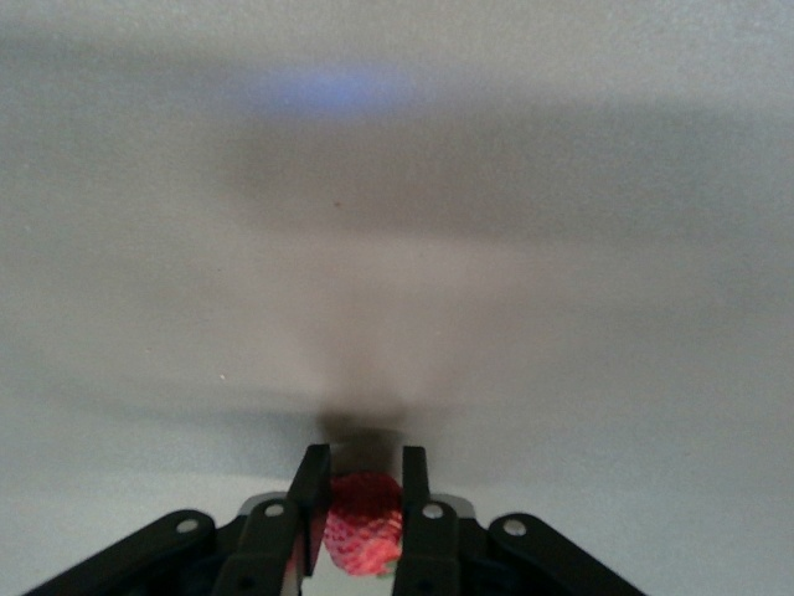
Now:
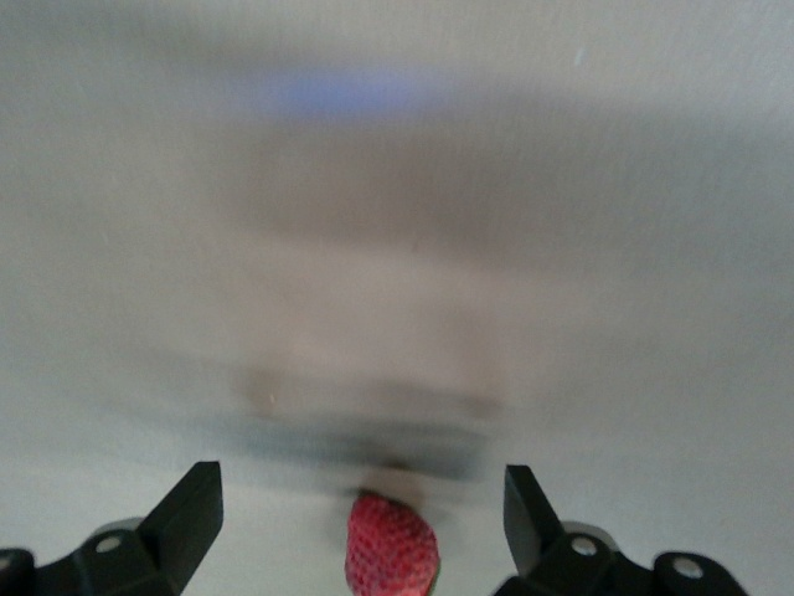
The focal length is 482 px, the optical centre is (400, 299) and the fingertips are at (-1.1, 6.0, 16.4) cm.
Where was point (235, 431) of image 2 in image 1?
[221, 425]
